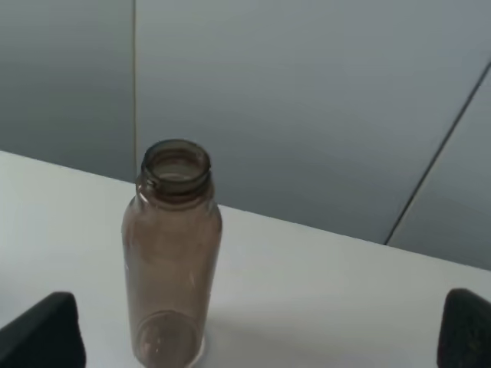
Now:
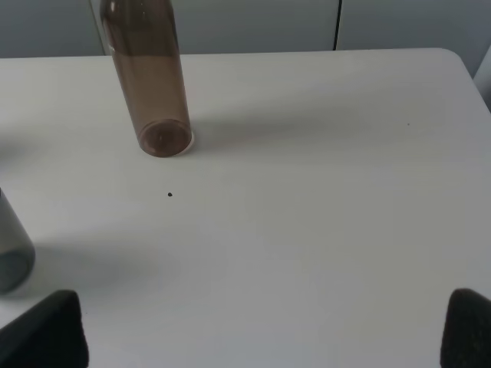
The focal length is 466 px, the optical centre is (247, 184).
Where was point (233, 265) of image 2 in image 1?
out of view
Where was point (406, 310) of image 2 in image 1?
out of view
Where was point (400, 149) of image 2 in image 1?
out of view
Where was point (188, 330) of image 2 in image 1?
out of view
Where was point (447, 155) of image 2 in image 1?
out of view
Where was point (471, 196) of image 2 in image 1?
out of view
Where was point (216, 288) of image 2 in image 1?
out of view
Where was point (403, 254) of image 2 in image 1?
out of view
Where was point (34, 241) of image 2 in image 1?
out of view
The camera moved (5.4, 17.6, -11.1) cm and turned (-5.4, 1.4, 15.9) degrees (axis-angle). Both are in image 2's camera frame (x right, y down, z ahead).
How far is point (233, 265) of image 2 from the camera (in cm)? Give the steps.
In image 1: out of view, so can't triangulate
Depth by eye: about 45.5 cm
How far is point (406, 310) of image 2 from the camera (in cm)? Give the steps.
In image 1: out of view, so can't triangulate
Depth by eye: about 42.3 cm
